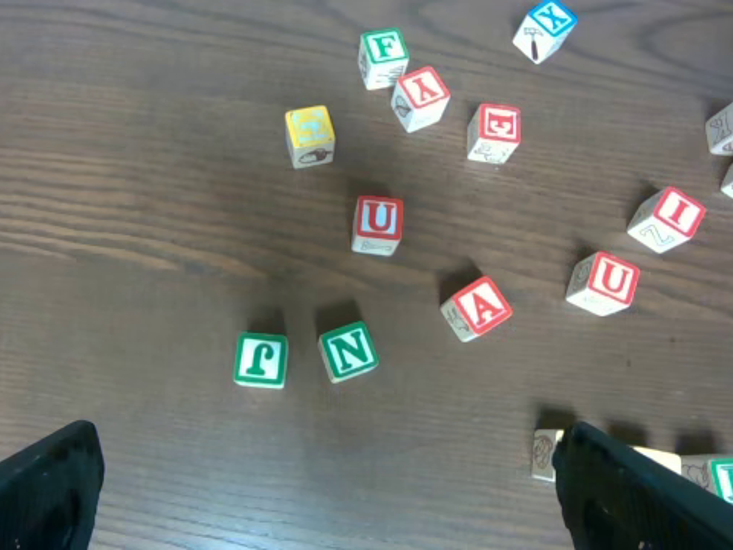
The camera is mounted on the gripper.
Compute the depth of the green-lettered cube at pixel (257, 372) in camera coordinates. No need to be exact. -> 298 mm.
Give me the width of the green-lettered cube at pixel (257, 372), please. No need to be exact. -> 30 mm.
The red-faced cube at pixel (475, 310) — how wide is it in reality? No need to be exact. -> 39 mm.
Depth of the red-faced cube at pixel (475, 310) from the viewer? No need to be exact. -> 315 mm.
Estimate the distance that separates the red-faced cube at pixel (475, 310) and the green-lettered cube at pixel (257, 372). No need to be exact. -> 142 mm.
